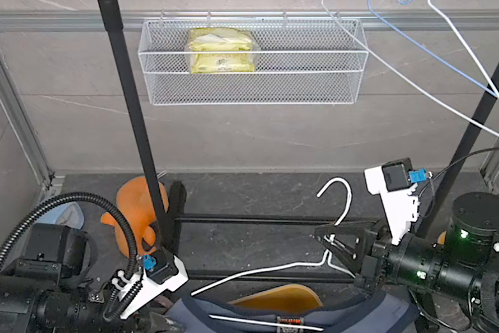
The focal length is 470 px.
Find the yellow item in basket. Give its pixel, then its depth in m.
(213, 50), 0.887 m
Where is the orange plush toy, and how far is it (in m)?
(134, 194), 1.074 m
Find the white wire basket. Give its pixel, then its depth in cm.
(208, 61), 87.9 cm
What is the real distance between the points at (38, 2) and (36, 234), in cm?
62.6
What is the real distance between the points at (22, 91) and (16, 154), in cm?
15.8
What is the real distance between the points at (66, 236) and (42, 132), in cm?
74.4
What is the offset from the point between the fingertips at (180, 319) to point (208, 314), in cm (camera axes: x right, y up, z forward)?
3.8, 0.5, 1.2
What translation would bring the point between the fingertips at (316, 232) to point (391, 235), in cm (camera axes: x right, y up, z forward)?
7.4, -0.1, -7.4
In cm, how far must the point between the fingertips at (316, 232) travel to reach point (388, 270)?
10.6
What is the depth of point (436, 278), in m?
0.517
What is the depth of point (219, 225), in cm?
112.2
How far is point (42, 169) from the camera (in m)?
1.237
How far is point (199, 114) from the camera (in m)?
1.131
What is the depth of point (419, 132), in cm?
118.2
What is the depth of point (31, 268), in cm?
50.9
